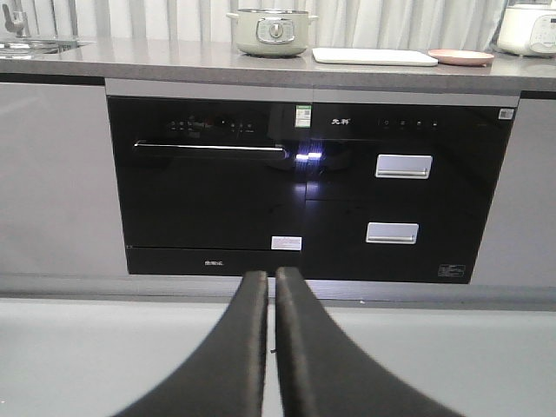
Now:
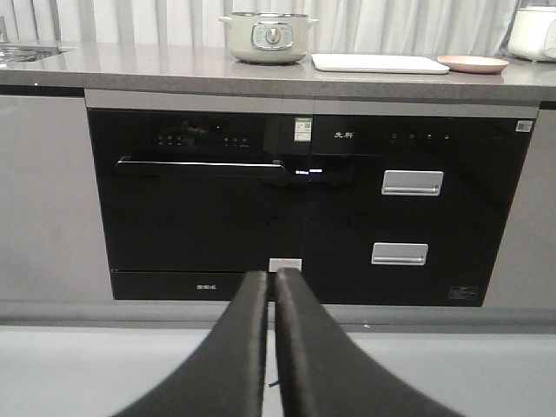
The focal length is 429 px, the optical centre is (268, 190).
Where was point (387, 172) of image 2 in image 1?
[380, 156]
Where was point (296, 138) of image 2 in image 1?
[297, 124]
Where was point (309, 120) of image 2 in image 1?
[309, 107]
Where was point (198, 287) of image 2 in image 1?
[206, 263]
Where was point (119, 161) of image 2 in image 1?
[135, 144]
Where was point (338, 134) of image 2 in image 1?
[335, 120]
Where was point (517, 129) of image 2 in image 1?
[499, 116]
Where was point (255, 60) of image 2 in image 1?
[260, 53]
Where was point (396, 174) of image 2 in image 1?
[389, 158]
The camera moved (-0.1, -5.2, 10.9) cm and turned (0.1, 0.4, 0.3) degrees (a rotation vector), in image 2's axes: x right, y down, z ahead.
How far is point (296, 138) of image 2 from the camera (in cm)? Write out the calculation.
Same point in image 1: (297, 124)
Lens distortion: small
Corrected for the turn = (297, 124) rotated by (-0.1, -0.4, -0.3) degrees = (294, 125)
Shift in y = 125 − 138 = -13 px
Pixels from centre = 125 − 190 = -65 px
Depth = (focal length × move down − pixels from centre × move ahead) ÷ shift = (429 × (-5.2) − (-65) × 10.9) ÷ (-13) = (-2230.8 − (-708.5)) ÷ (-13) = -1522.3 ÷ (-13) = 117.1 cm
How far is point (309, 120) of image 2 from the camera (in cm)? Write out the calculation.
Same point in image 1: (309, 107)
Lens distortion: small
Corrected for the turn = (309, 107) rotated by (-0.1, -0.4, -0.3) degrees = (306, 108)
Shift in y = 108 − 120 = -12 px
Pixels from centre = 108 − 190 = -82 px
Depth = (focal length × move down − pixels from centre × move ahead) ÷ shift = (429 × (-5.2) − (-82) × 10.9) ÷ (-12) = (-2230.8 − (-893.8)) ÷ (-12) = -1337 ÷ (-12) = 111.4 cm
